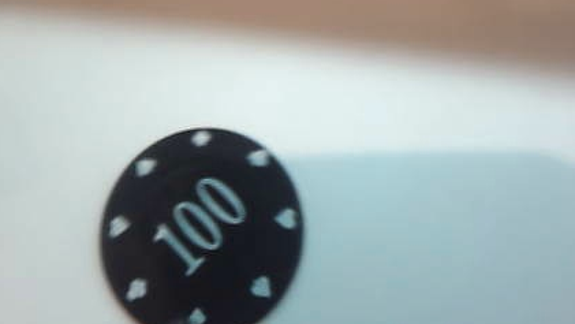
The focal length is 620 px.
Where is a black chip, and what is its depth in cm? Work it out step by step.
Position in the image: (201, 231)
Edges: (102, 219), (301, 245)
Apparent span = √((301 - 102)² + (245 - 219)²) = 201 px
Real span ≈ 3.8 cm
Distance = focal length · real span / apparent span = 620 · 3.8 / 201 = 11.7 cm
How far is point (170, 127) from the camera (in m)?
0.12
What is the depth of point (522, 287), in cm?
9.9
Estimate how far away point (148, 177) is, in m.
0.12
